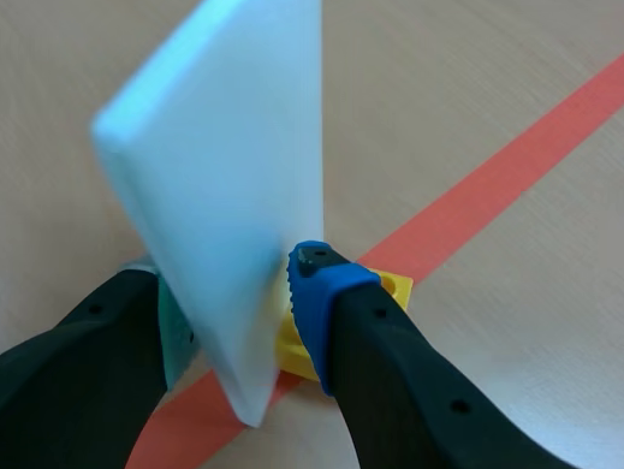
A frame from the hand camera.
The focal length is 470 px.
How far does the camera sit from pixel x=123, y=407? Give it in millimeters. 89 millimeters
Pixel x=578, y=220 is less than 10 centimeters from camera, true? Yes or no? No
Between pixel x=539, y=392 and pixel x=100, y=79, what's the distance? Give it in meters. 0.222 meters
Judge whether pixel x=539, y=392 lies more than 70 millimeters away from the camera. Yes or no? Yes
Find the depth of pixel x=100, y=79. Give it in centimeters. 21.5 centimeters
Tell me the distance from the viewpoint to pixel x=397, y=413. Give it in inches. 2.8 inches
